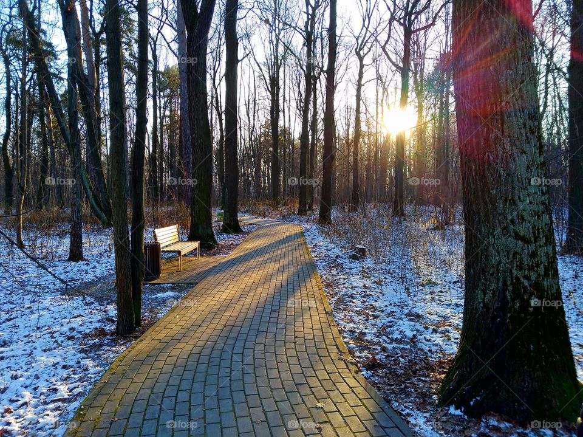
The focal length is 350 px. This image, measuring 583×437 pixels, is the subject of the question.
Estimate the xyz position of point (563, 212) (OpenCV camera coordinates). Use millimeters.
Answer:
(7764, -173, 9836)

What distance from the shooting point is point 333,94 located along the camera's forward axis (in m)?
17.2

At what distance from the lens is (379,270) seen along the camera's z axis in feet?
26.8

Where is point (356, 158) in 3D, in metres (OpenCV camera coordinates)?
(4.52, -4.16, 24.11)

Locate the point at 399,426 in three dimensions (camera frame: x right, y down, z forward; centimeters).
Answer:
(84, 161, 267)

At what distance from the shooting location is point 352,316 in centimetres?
536

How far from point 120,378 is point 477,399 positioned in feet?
10.5

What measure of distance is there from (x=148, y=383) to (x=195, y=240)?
852 cm

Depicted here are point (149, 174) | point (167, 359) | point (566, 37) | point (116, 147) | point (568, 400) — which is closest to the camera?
point (568, 400)

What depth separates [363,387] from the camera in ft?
10.6

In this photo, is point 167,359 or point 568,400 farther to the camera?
point 167,359

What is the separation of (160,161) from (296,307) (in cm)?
2763

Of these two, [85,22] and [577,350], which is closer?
[577,350]

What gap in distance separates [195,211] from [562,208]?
11.1 metres

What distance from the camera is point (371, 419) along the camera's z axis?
2.75 m

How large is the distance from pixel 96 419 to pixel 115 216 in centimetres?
257

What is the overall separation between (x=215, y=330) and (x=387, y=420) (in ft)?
8.26

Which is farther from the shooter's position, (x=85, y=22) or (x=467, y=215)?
(x=85, y=22)

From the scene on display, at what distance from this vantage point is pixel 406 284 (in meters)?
6.95

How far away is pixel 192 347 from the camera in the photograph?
4.04 meters

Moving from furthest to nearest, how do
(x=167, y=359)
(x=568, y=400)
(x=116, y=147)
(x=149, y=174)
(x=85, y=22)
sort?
(x=149, y=174)
(x=85, y=22)
(x=116, y=147)
(x=167, y=359)
(x=568, y=400)

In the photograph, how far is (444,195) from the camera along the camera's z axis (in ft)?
50.9

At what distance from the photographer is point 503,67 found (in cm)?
270
